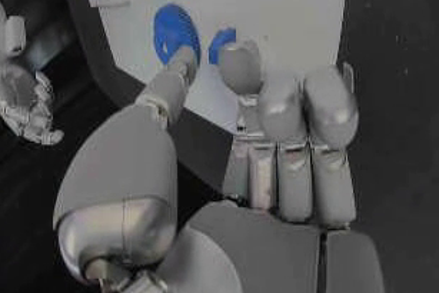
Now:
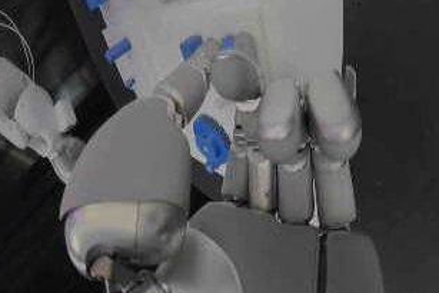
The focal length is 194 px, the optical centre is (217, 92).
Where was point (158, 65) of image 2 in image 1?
out of view
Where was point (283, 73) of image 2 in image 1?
out of view
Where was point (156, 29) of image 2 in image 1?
out of view
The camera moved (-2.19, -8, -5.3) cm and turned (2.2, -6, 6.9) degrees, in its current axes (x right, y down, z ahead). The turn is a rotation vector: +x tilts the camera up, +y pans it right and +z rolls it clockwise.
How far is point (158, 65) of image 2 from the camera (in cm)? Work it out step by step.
Match in image 1: out of view, so can't triangulate
Depth by eye ≈ 25.9 cm
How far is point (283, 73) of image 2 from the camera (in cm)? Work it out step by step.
Match in image 1: out of view, so can't triangulate
Depth by eye ≈ 14.1 cm
